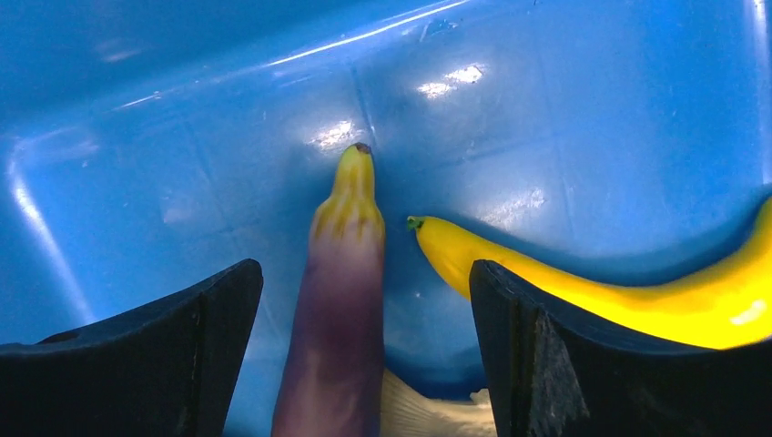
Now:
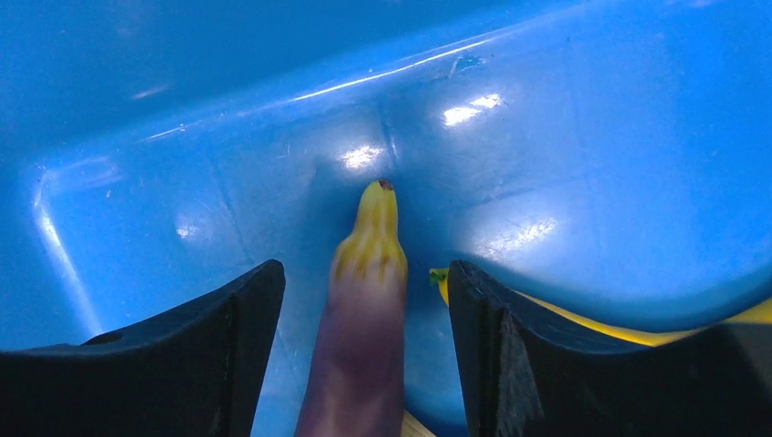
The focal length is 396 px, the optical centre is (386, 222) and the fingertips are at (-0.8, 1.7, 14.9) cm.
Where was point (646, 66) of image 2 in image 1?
[611, 30]
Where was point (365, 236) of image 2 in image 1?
[343, 198]
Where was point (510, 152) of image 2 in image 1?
[480, 115]
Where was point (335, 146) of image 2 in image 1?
[311, 112]
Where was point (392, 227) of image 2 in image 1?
[369, 188]
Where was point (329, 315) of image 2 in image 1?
[309, 275]
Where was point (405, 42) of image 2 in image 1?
[377, 7]
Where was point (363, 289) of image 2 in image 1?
[342, 249]
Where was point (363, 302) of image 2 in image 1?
[342, 262]
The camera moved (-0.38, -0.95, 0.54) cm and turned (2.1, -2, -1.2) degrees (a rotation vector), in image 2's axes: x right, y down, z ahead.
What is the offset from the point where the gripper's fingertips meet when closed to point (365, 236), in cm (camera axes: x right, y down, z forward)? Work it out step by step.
In image 1: (343, 198)
Lens distortion: small
With the camera's turn undone = (343, 198) rotated by (-2.1, 2, 1.2) degrees = (357, 212)
Parallax in y = 212 - 236 = -24 px
Pixels from centre = 212 - 222 = -10 px
Depth = (focal length * move down - pixels from centre * move ahead) / parallax = (396 * (-0.95) - (-10) * 0.54) / (-24) = (-376.2 - (-5.4)) / (-24) = -370.8 / (-24) = 15.5 cm
Right of the camera = (x - centre x) * depth / focal length = (365 - 386) * 15.5 / 396 = -0.8 cm
Down from the camera = (y - centre y) * depth / focal length = (236 - 222) * 15.5 / 396 = 0.5 cm
Offset = (right, down, depth) - fingertips = (-0.8, 0.5, 15.5) - (-0.8, 1.7, 14.9) = (0.0, -1.2, 0.6) cm
Is that point where the fingertips would close? maybe
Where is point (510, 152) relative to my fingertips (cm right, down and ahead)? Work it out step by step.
In image 1: (480, 115)
Lens distortion: small
With the camera's turn undone = (480, 115) rotated by (-2.1, 2, 1.2) degrees = (496, 132)
Parallax in y = 132 - 152 = -20 px
Pixels from centre = 132 - 222 = -90 px
Depth = (focal length * move down - pixels from centre * move ahead) / parallax = (396 * (-0.95) - (-90) * 0.54) / (-20) = (-376.2 - (-48.6)) / (-20) = -327.6 / (-20) = 16.4 cm
Right of the camera = (x - centre x) * depth / focal length = (510 - 386) * 16.4 / 396 = 5.1 cm
Down from the camera = (y - centre y) * depth / focal length = (152 - 222) * 16.4 / 396 = -2.9 cm
Offset = (right, down, depth) - fingertips = (5.1, -2.9, 16.4) - (-0.8, 1.7, 14.9) = (5.9, -4.6, 1.5) cm
Is that point where the fingertips would close? no
